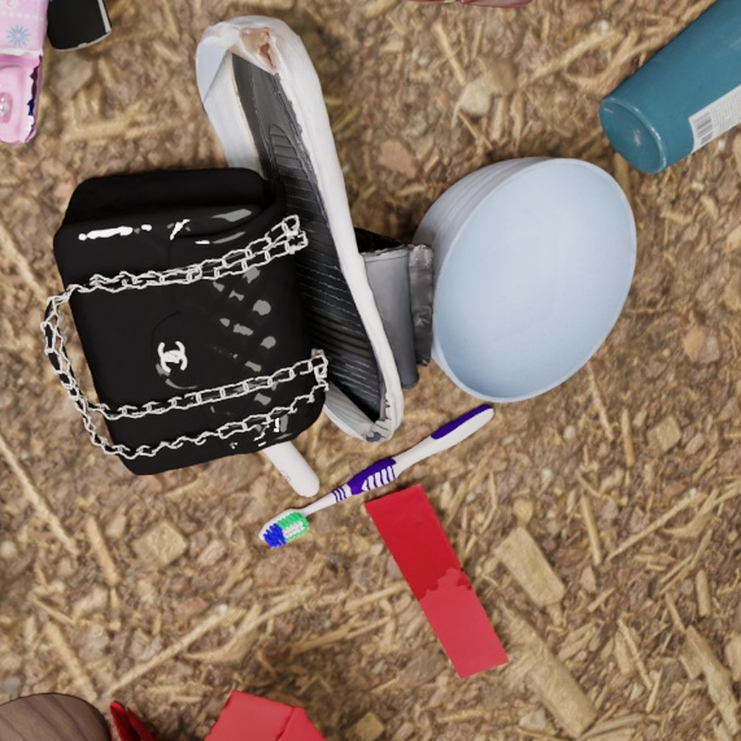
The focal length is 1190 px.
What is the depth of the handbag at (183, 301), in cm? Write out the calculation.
Opposite edges: (183, 169), (183, 468)
Real size parallel to the image plane ≈ 15.3 cm
Size in the image = 468 - 169 = 299 px
Distance = focal length · real size / size in the image = 1190 · 15.3 / 299 = 60.9 cm
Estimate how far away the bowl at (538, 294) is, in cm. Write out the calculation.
Opposite edges: (524, 158), (524, 400)
Real size parallel to the image plane ≈ 14.8 cm
Size in the image = 400 - 158 = 242 px
Distance = focal length · real size / size in the image = 1190 · 14.8 / 242 = 72.8 cm
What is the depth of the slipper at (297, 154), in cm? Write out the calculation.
Opposite edges: (229, 19), (393, 433)
Real size parallel to the image plane ≈ 24.4 cm
Size in the image = √((393 - 229)² + (433 - 19)²) = 445 px
Distance = focal length · real size / size in the image = 1190 · 24.4 / 445 = 65.2 cm
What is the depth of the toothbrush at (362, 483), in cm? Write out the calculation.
Opposite edges: (262, 540), (492, 406)
Real size parallel to the image plane ≈ 17.6 cm
Size in the image = √((492 - 262)² + (540 - 406)²) = 266 px
Distance = focal length · real size / size in the image = 1190 · 17.6 / 266 = 78.7 cm
